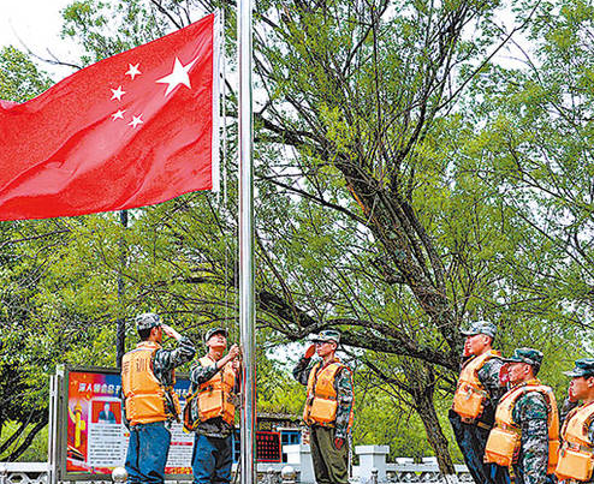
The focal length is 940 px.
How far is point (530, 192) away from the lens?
16.0 meters

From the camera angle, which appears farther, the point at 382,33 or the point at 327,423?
the point at 382,33

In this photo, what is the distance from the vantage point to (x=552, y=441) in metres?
9.41

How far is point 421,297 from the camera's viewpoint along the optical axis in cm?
1516

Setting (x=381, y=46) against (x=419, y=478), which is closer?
(x=381, y=46)

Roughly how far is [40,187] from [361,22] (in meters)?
5.52

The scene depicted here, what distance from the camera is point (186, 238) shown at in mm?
15768

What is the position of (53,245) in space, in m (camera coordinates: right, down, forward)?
(-5.13, 0.08, 19.73)

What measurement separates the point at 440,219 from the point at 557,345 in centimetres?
696

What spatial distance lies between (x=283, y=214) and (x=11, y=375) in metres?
18.9

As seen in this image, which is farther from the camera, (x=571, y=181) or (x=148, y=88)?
(x=571, y=181)

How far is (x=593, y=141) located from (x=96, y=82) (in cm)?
771

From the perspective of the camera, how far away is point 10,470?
1957cm

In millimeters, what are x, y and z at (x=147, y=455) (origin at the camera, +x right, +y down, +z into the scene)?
(-1641, 2346, 10223)

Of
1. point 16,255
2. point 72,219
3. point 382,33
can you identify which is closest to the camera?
point 382,33

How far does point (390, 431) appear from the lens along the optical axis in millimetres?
35592

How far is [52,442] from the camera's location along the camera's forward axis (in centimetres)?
1497

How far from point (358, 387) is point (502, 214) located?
27.7 ft

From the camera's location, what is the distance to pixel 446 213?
50.0ft

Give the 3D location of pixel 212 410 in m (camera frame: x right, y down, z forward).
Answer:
(-1.00, 1.98, 10.97)

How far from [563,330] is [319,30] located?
8.03m

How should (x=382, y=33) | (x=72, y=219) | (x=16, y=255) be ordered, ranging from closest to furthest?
(x=382, y=33) → (x=72, y=219) → (x=16, y=255)

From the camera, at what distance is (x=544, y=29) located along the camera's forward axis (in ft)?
49.9
